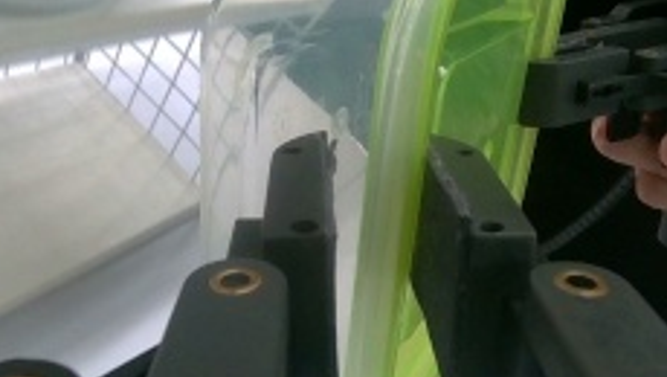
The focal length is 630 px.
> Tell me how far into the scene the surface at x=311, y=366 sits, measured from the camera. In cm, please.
approx. 8.3 cm
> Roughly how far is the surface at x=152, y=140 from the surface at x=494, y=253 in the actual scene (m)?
approx. 0.433 m
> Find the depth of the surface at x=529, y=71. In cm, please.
approx. 21.1 cm
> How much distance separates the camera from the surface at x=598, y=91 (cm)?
approx. 21.7 cm
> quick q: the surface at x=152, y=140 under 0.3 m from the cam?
no
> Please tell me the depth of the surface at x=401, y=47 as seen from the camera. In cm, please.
approx. 9.7 cm
